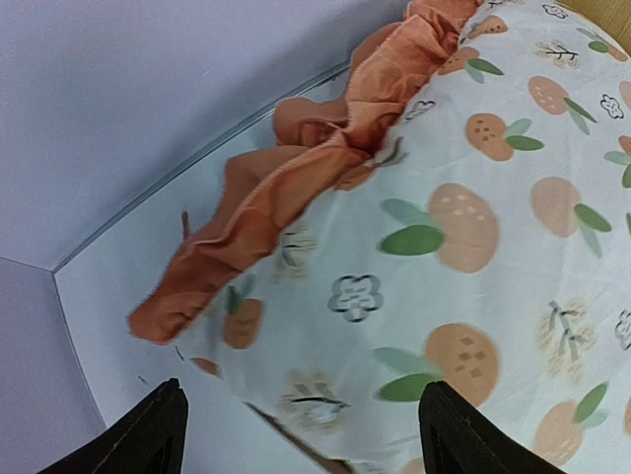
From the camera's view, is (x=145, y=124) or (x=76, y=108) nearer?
(x=76, y=108)

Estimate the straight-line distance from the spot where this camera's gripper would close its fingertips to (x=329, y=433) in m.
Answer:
0.068

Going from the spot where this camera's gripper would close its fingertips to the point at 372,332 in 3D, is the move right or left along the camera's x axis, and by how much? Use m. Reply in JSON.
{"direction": "right", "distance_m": 0.031}

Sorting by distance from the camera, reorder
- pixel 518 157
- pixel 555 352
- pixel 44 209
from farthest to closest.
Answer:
1. pixel 44 209
2. pixel 518 157
3. pixel 555 352

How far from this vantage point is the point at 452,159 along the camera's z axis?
162 millimetres

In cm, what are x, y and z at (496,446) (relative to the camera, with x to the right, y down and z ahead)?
(4.2, 4.8, 5.5)

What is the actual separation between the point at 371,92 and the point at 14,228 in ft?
1.370

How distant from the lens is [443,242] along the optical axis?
15.0 cm

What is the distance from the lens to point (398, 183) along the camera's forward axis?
0.168 m

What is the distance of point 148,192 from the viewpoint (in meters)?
0.394

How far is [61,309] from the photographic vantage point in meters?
0.387

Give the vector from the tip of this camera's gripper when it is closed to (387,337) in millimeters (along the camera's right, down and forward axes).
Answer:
(37, -5, 51)

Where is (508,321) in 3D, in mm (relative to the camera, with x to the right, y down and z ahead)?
(91, 40, 128)

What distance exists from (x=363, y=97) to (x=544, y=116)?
0.402ft

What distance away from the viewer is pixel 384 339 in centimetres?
14.4

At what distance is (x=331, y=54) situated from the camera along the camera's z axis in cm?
37.3

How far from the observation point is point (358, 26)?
35.2 cm

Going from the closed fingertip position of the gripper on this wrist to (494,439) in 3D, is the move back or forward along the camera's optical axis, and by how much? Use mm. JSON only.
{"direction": "back", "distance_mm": 35}

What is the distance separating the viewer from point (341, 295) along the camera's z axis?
15.9cm

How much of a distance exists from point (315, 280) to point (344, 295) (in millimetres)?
17

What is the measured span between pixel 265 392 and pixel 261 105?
0.332 meters

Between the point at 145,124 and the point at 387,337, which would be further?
the point at 145,124

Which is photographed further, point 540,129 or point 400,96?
point 400,96

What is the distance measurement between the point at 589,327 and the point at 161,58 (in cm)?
36.5

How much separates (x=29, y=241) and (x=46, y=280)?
88mm

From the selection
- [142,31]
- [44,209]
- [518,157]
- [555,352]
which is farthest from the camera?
[44,209]

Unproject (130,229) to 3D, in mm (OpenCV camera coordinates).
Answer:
(-222, -2, 386)
